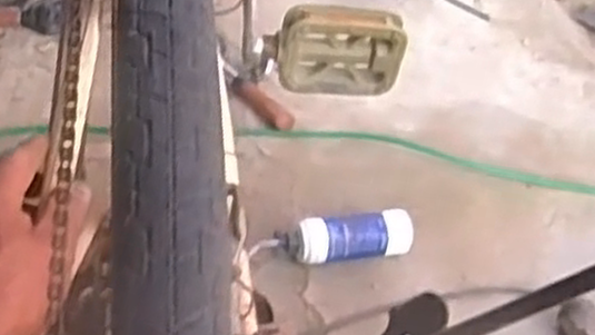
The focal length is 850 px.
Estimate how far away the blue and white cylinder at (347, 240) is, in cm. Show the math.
Opposite edges: (281, 244), (414, 230)
Actual size ≈ 18.3 cm
Apparent size = √((414 − 281)² + (244 − 230)²) = 134 px
Depth = focal length × actual size ÷ apparent size = 850 × 18.3 ÷ 134 = 116.1 cm
